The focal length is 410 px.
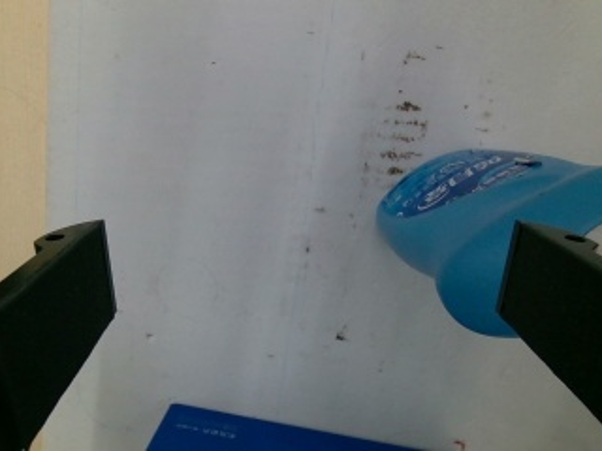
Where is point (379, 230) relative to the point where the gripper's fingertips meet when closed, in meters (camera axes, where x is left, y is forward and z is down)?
(-0.057, 0.195, -0.004)

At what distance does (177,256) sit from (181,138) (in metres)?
0.091

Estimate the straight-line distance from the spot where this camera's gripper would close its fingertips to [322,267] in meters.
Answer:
0.203

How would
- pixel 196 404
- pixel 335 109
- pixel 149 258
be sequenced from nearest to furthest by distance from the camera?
pixel 335 109 → pixel 149 258 → pixel 196 404

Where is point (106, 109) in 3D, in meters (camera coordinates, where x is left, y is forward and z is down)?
(0.146, 0.295, -0.087)

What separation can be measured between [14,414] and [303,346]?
0.918 ft

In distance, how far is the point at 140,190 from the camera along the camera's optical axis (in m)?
0.305

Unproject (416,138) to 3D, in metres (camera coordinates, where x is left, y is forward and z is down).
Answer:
(-0.082, 0.297, -0.062)

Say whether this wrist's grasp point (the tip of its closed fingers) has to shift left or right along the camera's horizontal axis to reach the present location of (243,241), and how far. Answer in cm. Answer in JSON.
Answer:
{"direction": "left", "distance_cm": 4.5}

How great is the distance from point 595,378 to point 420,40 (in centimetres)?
26.0

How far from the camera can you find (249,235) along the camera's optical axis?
0.311 m

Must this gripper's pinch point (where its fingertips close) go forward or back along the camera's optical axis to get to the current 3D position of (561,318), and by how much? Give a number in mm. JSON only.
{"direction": "back", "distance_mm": 29}

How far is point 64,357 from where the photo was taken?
7.4cm

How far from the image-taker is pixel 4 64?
0.304 m

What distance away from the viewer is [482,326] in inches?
6.45

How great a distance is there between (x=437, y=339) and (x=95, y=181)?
29.2cm

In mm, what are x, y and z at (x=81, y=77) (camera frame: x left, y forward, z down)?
(163, 291, -110)

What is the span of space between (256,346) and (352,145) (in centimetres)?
17.4

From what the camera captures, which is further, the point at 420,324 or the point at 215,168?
the point at 420,324

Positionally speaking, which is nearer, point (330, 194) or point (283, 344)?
point (330, 194)

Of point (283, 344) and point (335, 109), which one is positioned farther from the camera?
point (283, 344)

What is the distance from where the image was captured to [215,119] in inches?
11.65

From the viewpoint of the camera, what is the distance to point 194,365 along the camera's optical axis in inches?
13.04

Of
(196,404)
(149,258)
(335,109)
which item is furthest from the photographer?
(196,404)

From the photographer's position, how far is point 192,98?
0.293m

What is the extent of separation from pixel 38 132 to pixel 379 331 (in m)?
0.315

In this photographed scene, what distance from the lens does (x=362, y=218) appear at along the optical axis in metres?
0.308
